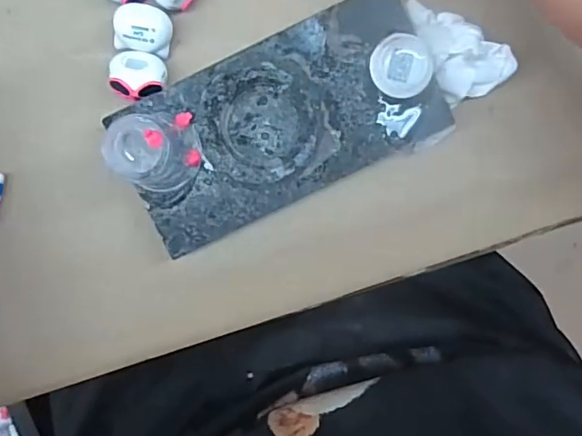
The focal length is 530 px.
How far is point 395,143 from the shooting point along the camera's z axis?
24.6cm

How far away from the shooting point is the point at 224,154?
0.246 m

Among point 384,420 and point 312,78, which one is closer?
point 384,420

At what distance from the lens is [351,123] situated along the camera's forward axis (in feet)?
0.802

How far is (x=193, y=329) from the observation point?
27.5 cm

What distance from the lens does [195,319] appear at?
10.75 inches

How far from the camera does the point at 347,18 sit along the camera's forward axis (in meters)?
0.240

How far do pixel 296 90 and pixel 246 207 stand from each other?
0.059 meters

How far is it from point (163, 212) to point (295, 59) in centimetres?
9.4

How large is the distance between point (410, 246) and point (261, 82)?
114 mm

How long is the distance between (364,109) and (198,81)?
7.8cm

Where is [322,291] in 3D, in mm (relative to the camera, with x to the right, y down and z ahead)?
(17, 39, 278)

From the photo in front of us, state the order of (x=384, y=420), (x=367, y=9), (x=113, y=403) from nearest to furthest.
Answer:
(x=384, y=420)
(x=367, y=9)
(x=113, y=403)

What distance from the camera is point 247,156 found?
9.69 inches

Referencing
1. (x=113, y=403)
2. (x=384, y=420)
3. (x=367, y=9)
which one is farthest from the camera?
(x=113, y=403)

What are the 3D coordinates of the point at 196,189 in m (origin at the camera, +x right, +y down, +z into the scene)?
(-0.044, -0.013, 0.247)

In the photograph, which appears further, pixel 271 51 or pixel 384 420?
pixel 271 51

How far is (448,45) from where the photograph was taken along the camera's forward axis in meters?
0.247

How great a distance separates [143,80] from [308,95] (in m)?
0.076

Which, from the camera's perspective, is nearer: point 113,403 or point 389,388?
point 389,388

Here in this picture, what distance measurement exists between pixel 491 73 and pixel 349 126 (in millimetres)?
72

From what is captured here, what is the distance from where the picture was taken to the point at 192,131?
24.4cm

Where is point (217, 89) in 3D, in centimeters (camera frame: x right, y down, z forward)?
(-3.4, -6.0, 24.3)
